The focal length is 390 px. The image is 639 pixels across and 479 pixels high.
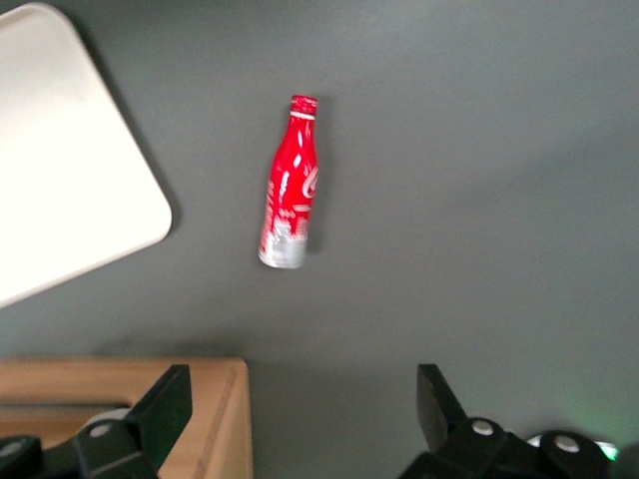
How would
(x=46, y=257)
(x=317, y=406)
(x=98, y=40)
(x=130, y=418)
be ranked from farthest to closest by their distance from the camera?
(x=317, y=406) > (x=46, y=257) > (x=98, y=40) > (x=130, y=418)

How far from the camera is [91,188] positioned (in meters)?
0.442

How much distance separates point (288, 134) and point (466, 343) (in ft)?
1.189

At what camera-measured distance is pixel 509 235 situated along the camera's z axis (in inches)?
18.92

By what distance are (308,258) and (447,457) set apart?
0.403 m

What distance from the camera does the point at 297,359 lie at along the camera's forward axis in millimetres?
518

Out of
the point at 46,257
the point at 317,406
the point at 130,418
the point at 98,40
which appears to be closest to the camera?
the point at 130,418

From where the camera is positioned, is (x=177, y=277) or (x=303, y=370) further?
(x=303, y=370)

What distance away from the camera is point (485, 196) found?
0.466 metres

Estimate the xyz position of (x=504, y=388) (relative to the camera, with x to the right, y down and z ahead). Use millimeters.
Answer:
(258, 212, 545)

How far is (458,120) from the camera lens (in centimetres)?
44.0

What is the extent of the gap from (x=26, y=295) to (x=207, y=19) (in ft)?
1.311

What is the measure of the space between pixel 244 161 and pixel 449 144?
0.786 feet

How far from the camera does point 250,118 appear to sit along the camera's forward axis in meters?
0.431

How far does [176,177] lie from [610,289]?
1.887 ft

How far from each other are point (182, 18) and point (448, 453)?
1.503ft

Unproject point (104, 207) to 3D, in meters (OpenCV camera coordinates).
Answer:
(-0.258, -0.039, 0.449)

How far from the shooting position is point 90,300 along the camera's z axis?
1.582ft

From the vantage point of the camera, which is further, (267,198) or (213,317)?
(213,317)

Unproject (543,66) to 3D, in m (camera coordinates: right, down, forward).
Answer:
(0.246, -0.195, 0.426)

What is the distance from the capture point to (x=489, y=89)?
43.1 centimetres

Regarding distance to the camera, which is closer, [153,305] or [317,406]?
[153,305]

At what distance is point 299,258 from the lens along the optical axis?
1.468 feet
